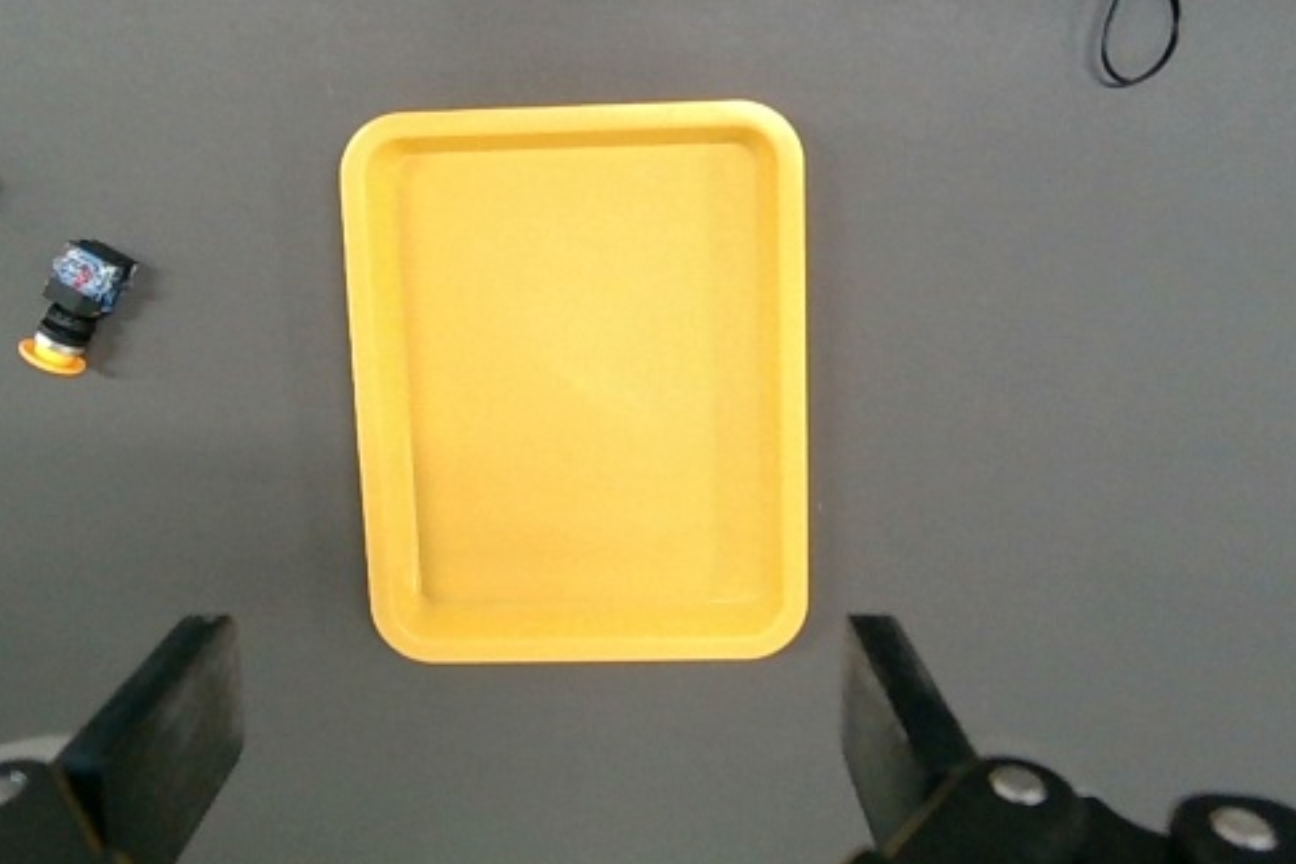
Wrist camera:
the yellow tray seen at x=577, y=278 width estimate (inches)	10.4
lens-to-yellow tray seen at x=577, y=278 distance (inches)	24.5
